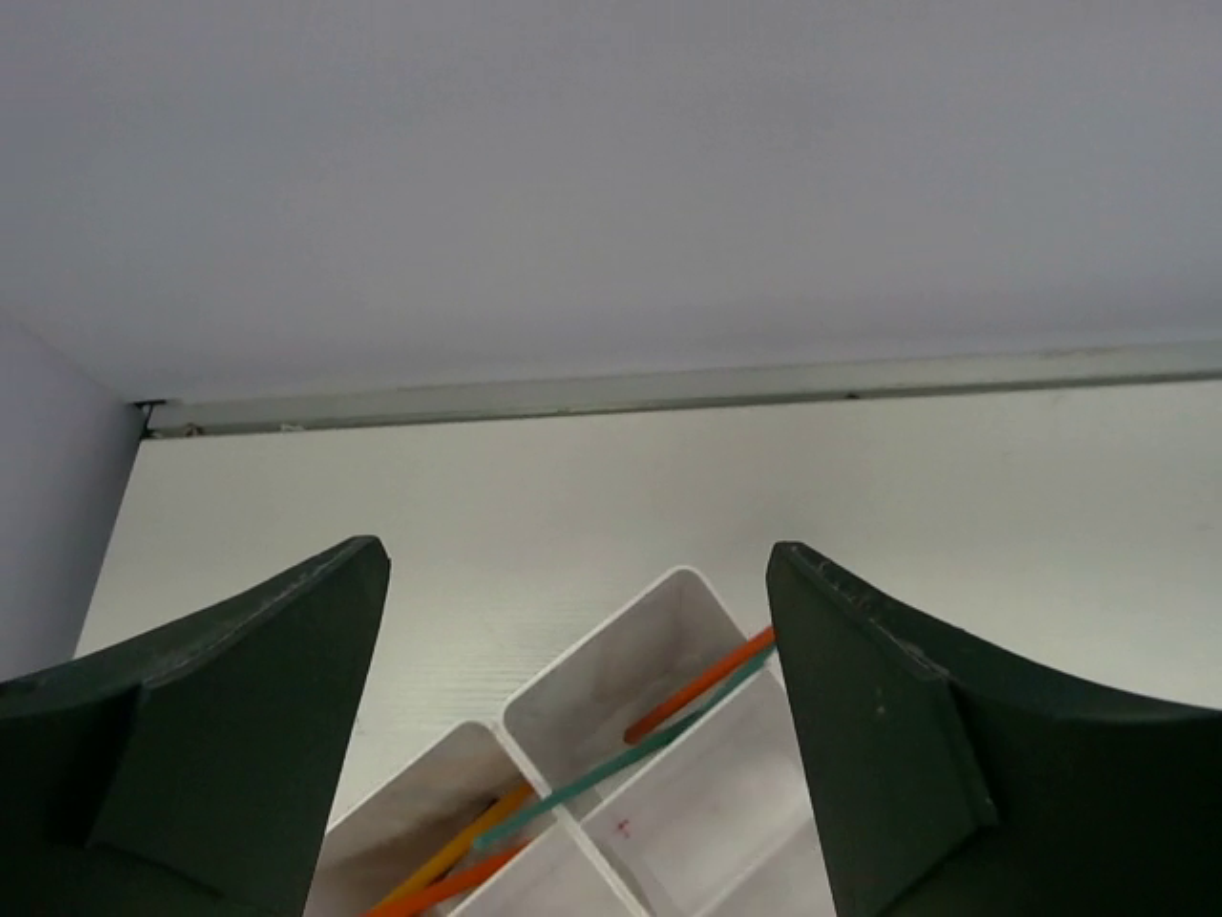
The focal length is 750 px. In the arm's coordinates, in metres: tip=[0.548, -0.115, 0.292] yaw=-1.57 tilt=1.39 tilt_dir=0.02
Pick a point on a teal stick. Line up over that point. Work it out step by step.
Teal stick: at (663, 736)
Going straight down, the gripper lands at: (648, 740)
Error right in the picture ≈ 0.009 m
Error up in the picture ≈ -0.008 m
Picture right, in the arm's axes = (cos(yaw), sin(yaw)) = (cos(-1.57), sin(-1.57)) = (0.001, -1.000)
Picture up, in the arm's axes = (-sin(yaw), cos(yaw)) = (1.000, 0.001)
Move = error right × picture right + error up × picture up = 0.009 × (0.001, -1.000) + (-0.008) × (1.000, 0.001) = (-0.008, -0.009) m
Goal = tip + move = (0.548, -0.115) + (-0.008, -0.009) = (0.540, -0.124) m
Distance to move = √((-0.008)² + (-0.009)²) = 0.012 m
Lined up already (within 0.02 m)? 0.012 < 0.02, so yes
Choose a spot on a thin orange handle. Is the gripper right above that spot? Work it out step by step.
Thin orange handle: at (707, 677)
Going straight down, the gripper lands at: (648, 740)
Error right in the picture ≈ 0.028 m
Error up in the picture ≈ 0.015 m
Picture right, in the arm's axes = (cos(yaw), sin(yaw)) = (cos(-1.57), sin(-1.57)) = (0.001, -1.000)
Picture up, in the arm's axes = (-sin(yaw), cos(yaw)) = (1.000, 0.001)
Move = error right × picture right + error up × picture up = 0.028 × (0.001, -1.000) + 0.015 × (1.000, 0.001) = (0.015, -0.028) m
Goal = tip + move = (0.548, -0.115) + (0.015, -0.028) = (0.563, -0.143) m
Distance to move = √(0.015² + (-0.028)²) = 0.032 m
Lined up (within 0.02 m)? 0.032 ≥ 0.02, so no
